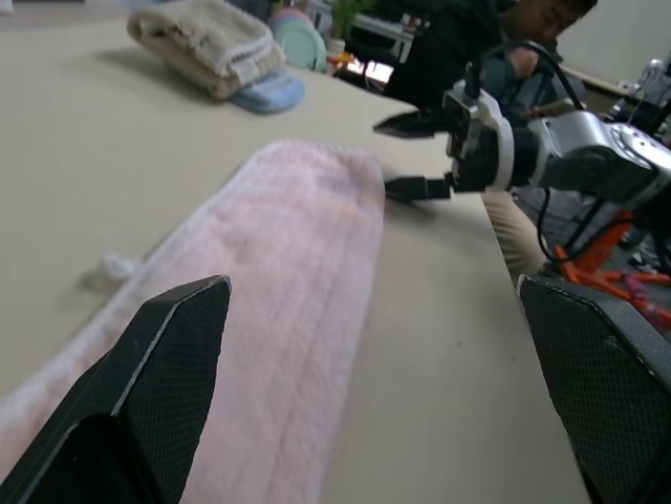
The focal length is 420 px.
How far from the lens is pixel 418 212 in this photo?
1.287ft

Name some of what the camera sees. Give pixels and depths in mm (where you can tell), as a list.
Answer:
- towel [282, 273]: 244 mm
- person [493, 43]

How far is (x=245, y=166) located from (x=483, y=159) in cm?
20.1

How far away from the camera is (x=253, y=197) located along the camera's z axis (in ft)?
1.011

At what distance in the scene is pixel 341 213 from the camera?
33.4cm

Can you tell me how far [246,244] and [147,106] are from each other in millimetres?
254

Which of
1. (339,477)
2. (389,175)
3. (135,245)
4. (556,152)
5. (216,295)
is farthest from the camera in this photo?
(389,175)

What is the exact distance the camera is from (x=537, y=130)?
1.121 ft

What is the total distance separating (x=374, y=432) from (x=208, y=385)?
0.119 meters

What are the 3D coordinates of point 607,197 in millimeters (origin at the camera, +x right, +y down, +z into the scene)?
(238, -48, 356)

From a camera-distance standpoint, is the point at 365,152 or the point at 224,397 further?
the point at 365,152

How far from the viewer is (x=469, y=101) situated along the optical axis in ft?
1.126

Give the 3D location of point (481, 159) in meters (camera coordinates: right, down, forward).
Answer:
(0.122, -0.079, 0.343)

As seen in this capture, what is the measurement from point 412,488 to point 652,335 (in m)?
0.132

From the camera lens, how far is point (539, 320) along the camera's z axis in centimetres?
9.0

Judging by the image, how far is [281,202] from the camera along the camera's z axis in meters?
0.317

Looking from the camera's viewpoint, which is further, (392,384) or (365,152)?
(365,152)

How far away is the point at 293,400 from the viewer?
176 millimetres
